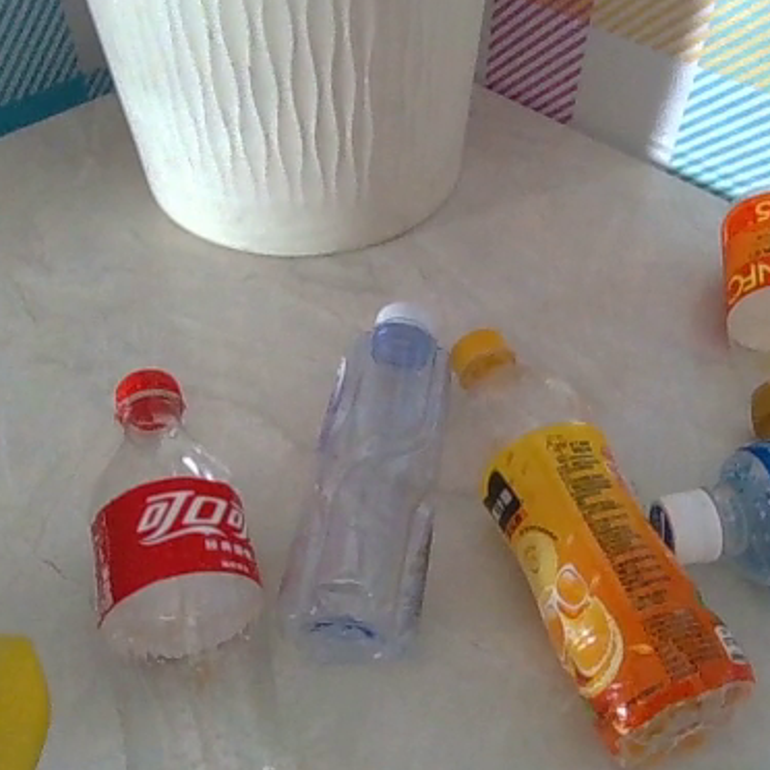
[request] i'm wondering: would 120 mm forward leave the fingertips short of the red-labelled bottle at (176, 541)?
A. No
B. Yes
[reply] B.
[request] Taking the yellow-orange bottle at (613, 580) as the fixed target, in which direction, right or left, must the red-labelled bottle at (176, 541) travel within the frame?
A. left
B. right
[reply] B.
